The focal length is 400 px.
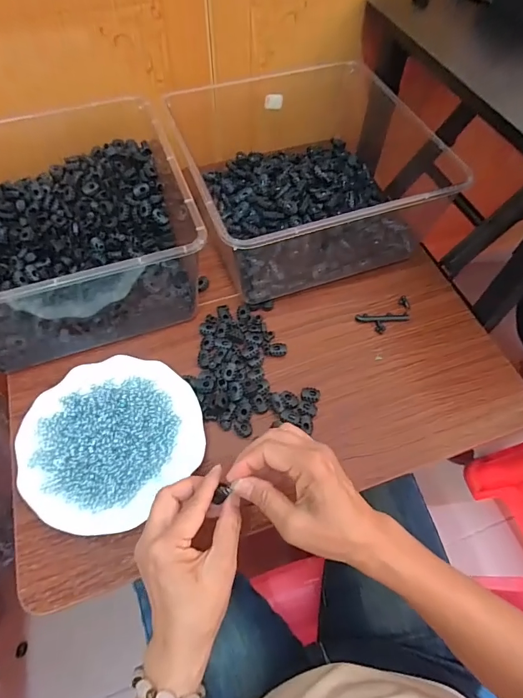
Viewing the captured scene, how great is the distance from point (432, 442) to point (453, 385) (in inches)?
3.42

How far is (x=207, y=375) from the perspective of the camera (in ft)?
1.55

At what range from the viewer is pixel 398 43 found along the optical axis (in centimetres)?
51.3

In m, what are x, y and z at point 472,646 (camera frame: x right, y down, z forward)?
(0.167, 0.236, 0.320)

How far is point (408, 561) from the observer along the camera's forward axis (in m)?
0.32

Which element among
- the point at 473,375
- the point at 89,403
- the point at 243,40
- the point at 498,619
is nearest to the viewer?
the point at 498,619

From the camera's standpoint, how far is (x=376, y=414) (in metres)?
0.46

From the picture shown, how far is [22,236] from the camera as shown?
19.44 inches

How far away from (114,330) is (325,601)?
43.7 centimetres

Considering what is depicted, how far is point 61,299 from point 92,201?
0.439 feet

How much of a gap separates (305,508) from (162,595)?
123 millimetres

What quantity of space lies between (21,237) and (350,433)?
0.46 m

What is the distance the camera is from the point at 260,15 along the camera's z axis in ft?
1.73

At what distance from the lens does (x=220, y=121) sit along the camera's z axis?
622 millimetres

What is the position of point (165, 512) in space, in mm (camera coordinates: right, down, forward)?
(-80, 135, 333)

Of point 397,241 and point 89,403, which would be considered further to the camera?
point 397,241

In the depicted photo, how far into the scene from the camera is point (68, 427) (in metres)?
0.42

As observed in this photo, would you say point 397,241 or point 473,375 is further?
point 397,241

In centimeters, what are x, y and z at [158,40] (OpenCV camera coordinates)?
(-13.0, -38.9, 51.0)

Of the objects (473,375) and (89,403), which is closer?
(89,403)

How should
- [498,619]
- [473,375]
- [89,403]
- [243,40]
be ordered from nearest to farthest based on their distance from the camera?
[498,619]
[89,403]
[473,375]
[243,40]

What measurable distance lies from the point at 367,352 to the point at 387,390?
2.16 inches

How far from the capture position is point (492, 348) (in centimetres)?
50.9
